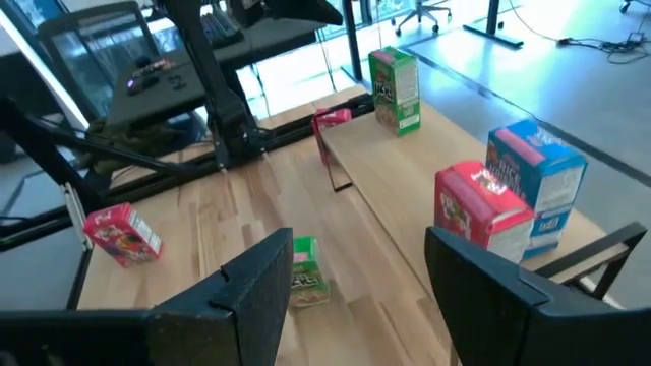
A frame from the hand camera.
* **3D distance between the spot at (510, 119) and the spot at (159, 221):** 2207 millimetres
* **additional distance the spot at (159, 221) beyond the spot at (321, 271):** 257 millimetres
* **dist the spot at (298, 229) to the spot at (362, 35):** 3796 millimetres
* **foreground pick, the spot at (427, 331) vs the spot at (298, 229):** The spot at (427, 331)
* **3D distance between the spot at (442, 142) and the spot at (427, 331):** 274 millimetres
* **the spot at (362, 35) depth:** 3911 millimetres
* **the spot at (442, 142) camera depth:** 503 millimetres
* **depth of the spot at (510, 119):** 2185 millimetres
